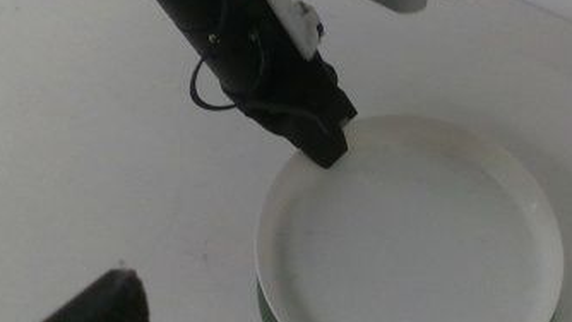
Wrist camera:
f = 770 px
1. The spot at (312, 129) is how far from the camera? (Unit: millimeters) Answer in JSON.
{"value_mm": 489}
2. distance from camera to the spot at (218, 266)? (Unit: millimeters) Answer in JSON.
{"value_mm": 528}
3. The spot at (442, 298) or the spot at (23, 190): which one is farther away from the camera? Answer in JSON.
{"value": "spot at (23, 190)"}
